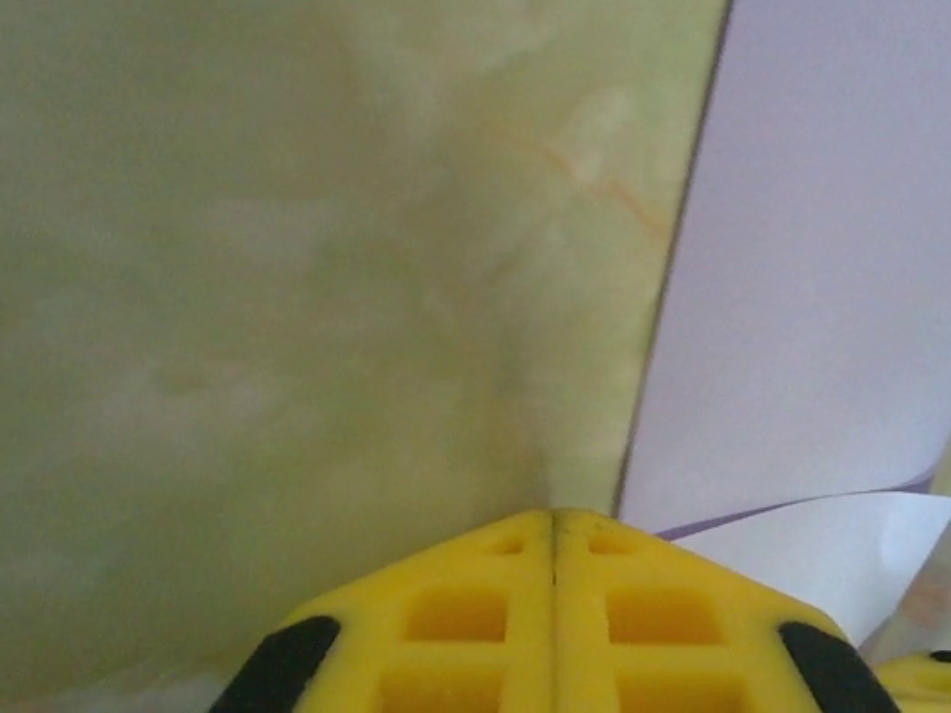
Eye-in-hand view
- What tool-frame translation puts the tip on the paper at (901, 65)?
[A] left: 5.7 cm, up: 4.8 cm, forward: 5.1 cm [B] right: 5.7 cm, up: 4.8 cm, forward: 5.1 cm [C] left: 5.7 cm, down: 4.8 cm, forward: 5.1 cm [D] right: 5.7 cm, down: 4.8 cm, forward: 5.1 cm
- [B] right: 5.7 cm, up: 4.8 cm, forward: 5.1 cm
